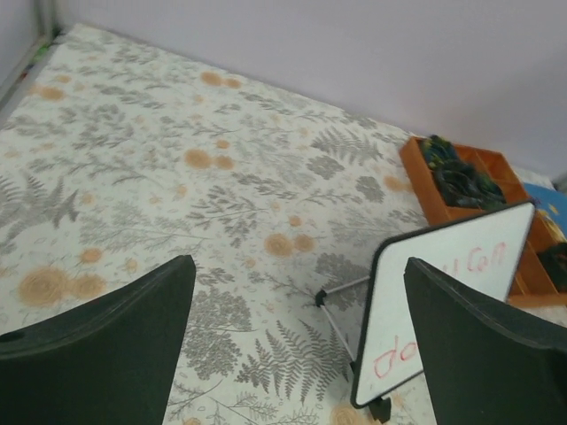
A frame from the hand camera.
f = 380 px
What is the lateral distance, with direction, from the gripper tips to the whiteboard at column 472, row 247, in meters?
Close to 0.194 meters to the right.
